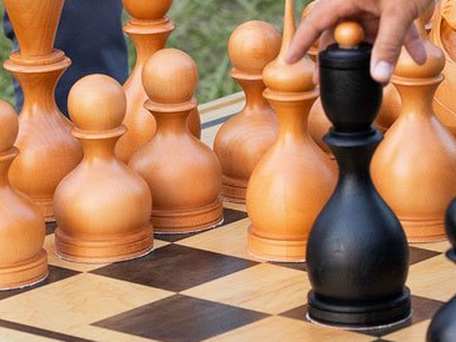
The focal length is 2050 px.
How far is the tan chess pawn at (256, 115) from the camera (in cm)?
289.3
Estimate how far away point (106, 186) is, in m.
2.609
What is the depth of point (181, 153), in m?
2.758
